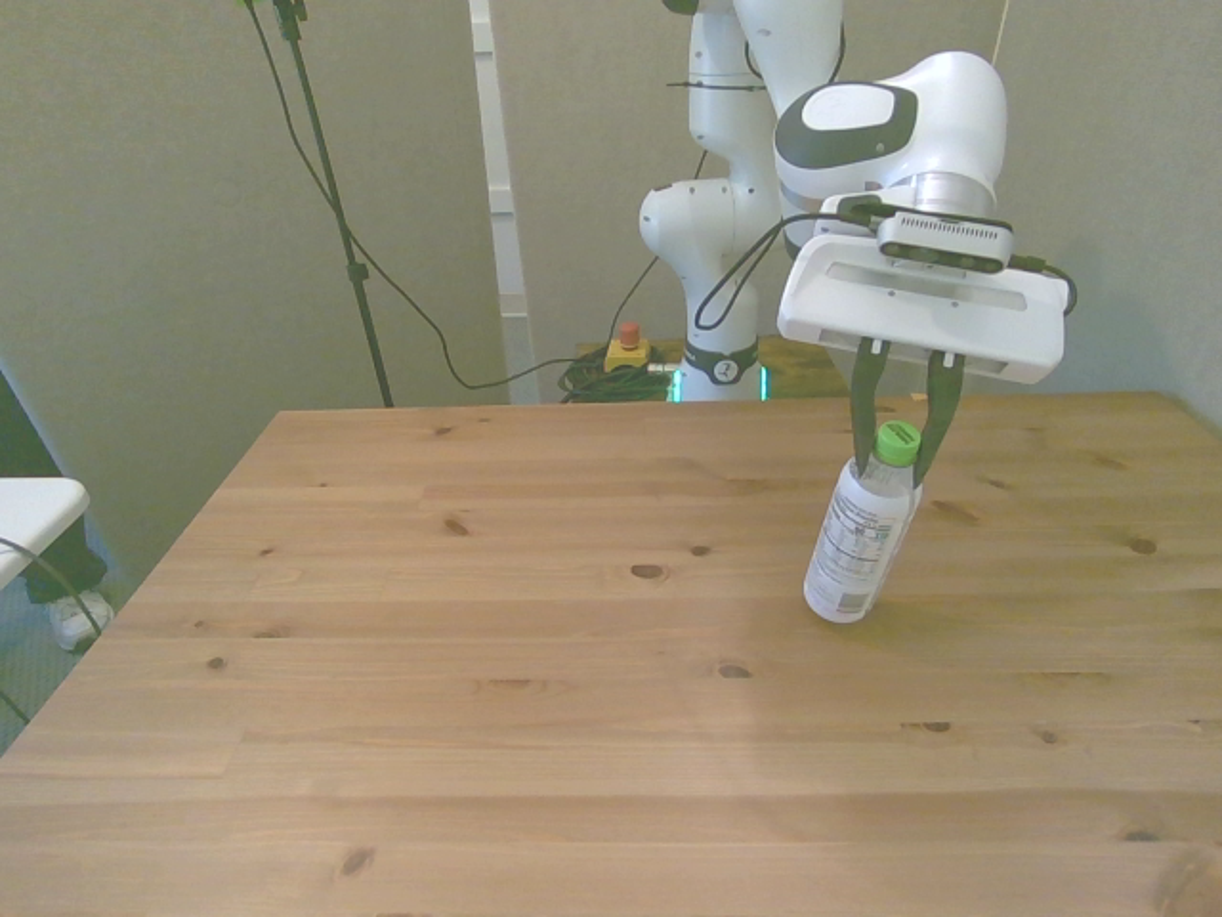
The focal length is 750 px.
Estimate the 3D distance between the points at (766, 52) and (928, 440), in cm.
43.7
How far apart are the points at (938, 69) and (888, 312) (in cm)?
20.5
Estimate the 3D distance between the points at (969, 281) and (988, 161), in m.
0.095
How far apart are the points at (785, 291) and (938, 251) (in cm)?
11.1
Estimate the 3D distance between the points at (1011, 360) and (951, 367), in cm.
4.0
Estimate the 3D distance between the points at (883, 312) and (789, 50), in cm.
33.2
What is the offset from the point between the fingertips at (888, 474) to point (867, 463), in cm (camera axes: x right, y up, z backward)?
-1.7, 0.8, 0.7
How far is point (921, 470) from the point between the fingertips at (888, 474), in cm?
2.2
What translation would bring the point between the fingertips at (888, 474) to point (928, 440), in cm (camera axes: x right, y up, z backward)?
2.5, 2.4, 0.8
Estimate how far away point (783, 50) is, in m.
0.717
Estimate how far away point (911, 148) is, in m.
0.566
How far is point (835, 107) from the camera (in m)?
0.583
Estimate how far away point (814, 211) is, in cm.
62.8
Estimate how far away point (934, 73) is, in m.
0.581
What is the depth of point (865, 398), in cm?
53.5
